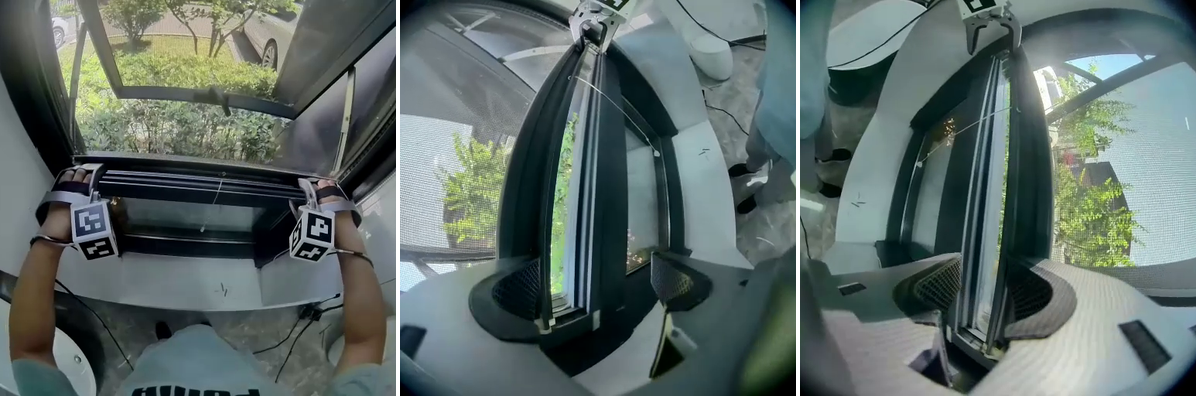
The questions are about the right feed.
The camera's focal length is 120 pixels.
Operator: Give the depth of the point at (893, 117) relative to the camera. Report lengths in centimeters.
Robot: about 47.5 cm
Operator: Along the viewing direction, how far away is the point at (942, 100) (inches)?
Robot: about 16.6 in
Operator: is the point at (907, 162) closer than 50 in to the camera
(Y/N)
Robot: Y
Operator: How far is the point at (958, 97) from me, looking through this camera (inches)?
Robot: about 16.3 in
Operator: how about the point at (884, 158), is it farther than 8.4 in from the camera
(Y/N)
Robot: Y
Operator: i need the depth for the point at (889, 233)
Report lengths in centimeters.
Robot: about 46.3 cm
